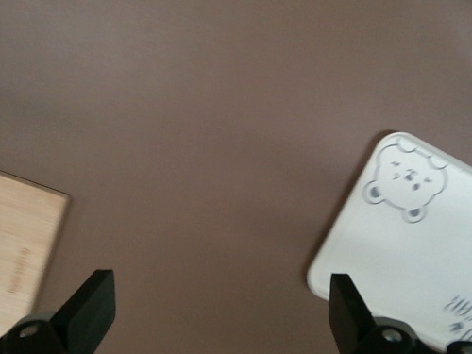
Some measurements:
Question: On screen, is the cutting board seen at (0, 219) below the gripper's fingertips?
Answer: no

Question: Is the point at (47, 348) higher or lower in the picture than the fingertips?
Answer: lower

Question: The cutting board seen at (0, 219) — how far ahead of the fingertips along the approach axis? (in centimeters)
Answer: about 30.8 centimeters

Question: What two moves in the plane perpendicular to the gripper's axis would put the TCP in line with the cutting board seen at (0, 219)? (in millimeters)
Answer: 312 millimeters to the left, 50 millimeters down

